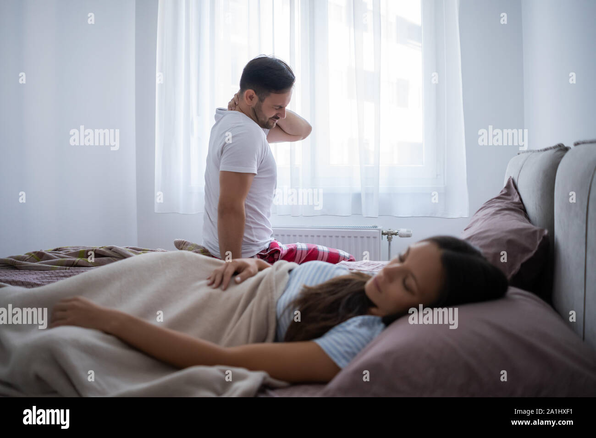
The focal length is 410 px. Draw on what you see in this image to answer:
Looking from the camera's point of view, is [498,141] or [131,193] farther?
[131,193]

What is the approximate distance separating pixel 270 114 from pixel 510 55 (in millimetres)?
1571

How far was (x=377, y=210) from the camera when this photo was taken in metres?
2.47

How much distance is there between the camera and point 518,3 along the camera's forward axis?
2359mm

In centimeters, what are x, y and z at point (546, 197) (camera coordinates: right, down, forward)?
(68, -6, 112)

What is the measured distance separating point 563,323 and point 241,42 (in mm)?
2530

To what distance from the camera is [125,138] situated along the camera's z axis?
2918mm

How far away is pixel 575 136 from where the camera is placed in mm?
1500

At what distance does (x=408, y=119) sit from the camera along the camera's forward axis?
8.14 ft

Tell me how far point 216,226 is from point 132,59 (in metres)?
1.92

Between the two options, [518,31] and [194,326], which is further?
[518,31]

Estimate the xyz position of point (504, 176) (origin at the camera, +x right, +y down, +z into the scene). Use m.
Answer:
(1.24, -0.26, 2.47)

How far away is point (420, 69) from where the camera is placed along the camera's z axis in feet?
8.07

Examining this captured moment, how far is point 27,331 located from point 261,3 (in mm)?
2417

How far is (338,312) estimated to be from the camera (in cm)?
84

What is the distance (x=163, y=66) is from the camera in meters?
2.81

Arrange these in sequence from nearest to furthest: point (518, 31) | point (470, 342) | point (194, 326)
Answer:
point (470, 342)
point (194, 326)
point (518, 31)

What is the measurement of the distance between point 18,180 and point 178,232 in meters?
1.05

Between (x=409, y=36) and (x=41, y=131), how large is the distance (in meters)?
2.22

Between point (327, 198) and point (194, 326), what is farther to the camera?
point (327, 198)

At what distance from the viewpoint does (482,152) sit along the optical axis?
8.06ft

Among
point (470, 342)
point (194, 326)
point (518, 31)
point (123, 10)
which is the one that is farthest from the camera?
point (123, 10)

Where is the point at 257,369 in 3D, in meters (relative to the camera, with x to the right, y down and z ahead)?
(-0.07, 0.27, 0.74)
